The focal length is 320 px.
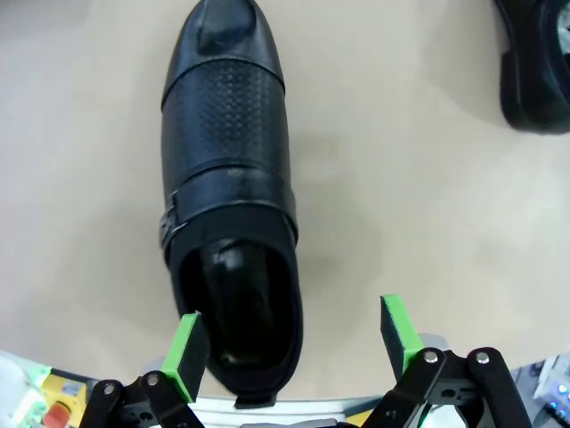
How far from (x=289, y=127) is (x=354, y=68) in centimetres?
7.2

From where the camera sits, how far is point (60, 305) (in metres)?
0.235

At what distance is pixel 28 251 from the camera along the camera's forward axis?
8.77 inches

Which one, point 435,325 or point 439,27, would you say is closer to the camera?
point 439,27

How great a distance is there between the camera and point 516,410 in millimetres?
61

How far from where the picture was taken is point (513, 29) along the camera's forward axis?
213 mm

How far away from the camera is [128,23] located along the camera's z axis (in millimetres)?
204

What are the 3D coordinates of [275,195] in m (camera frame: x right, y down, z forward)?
(-0.006, -0.012, 0.169)

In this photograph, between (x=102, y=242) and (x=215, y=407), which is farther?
(x=215, y=407)

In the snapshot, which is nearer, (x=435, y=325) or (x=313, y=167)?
(x=313, y=167)

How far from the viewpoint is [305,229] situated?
25.2cm

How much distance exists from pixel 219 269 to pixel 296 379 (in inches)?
6.77

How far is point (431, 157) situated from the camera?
0.256 metres

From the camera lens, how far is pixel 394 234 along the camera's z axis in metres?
0.263

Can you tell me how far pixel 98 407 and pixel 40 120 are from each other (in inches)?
9.55

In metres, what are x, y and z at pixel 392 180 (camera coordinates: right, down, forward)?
(0.085, -0.031, 0.255)

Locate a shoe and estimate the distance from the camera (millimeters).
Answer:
[227, 152], 168 millimeters

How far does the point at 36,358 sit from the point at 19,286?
0.081 meters
